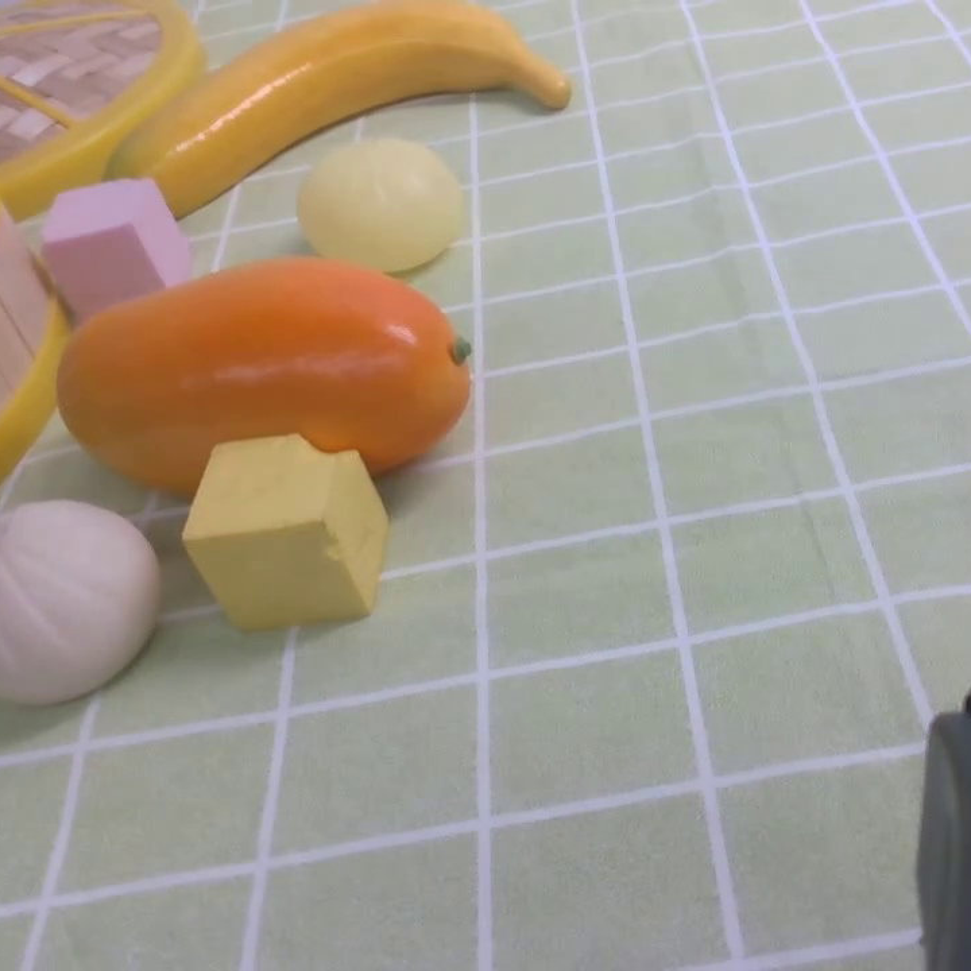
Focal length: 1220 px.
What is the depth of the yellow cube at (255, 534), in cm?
31.7
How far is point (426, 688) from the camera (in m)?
0.30
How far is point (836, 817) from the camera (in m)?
0.26
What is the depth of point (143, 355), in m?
0.34
